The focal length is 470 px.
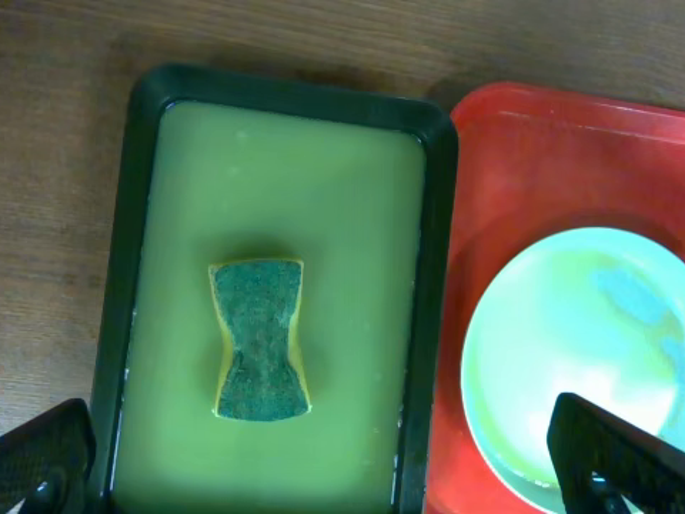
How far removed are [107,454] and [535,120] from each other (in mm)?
347

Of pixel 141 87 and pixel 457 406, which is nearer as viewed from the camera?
pixel 141 87

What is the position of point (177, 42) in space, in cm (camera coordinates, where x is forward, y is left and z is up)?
(29.4, 10.7, 13.9)

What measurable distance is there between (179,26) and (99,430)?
0.251 metres

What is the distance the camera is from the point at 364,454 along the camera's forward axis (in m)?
0.293

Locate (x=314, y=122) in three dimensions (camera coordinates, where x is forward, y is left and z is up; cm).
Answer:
(29.9, 1.8, 8.7)

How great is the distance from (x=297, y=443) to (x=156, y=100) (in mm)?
225

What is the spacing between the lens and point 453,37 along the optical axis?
12.71 inches

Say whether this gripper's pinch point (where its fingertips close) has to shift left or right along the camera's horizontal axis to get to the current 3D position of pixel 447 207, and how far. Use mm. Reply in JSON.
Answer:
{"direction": "right", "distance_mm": 66}

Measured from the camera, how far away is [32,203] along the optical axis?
27.5 centimetres

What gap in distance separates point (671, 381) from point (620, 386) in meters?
0.039

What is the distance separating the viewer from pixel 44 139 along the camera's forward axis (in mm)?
278

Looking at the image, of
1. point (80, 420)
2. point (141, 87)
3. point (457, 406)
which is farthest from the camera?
point (457, 406)

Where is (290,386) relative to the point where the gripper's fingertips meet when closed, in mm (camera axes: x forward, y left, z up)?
(171, 26, -40)

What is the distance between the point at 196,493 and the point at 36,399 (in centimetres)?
11.2

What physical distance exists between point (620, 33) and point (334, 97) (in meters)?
0.230

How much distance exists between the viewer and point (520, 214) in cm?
32.2

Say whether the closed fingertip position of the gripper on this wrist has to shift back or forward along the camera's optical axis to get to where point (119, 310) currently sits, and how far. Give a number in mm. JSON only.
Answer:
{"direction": "forward", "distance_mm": 160}

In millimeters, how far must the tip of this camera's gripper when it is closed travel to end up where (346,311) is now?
201

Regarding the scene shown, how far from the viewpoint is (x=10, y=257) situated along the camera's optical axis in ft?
0.891

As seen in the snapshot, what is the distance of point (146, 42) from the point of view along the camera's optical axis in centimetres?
29.1

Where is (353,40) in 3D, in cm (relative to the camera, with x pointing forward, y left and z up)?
(31.2, -0.7, 14.6)

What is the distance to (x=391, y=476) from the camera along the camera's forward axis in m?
0.294

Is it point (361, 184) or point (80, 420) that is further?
point (361, 184)

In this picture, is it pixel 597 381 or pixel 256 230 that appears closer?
pixel 256 230

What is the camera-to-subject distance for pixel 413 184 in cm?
30.7

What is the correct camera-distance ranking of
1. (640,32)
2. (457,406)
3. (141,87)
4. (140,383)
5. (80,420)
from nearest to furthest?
(80,420) → (141,87) → (140,383) → (457,406) → (640,32)
